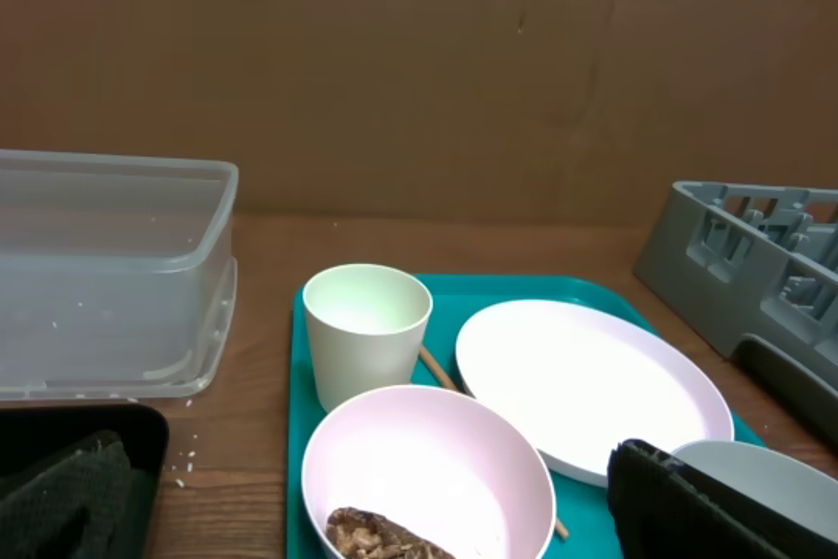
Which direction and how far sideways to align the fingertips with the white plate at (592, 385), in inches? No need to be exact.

6 inches to the right, roughly.

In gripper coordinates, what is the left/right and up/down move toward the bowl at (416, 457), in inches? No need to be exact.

The alignment correction needed for the bowl at (416, 457) in gripper coordinates is 1 inch to the right and 6 inches down.

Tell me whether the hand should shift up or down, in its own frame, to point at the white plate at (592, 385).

Go down.

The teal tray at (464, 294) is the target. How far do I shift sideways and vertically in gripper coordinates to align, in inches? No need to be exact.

Move 3 inches to the right and 6 inches down.

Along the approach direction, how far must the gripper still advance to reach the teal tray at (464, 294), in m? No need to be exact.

0.35 metres along the approach axis.

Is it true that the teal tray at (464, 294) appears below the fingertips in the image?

No.

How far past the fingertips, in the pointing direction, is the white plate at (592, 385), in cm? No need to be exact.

Something like 23 centimetres.

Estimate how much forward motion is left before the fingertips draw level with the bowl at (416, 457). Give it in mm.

144 millimetres ahead.

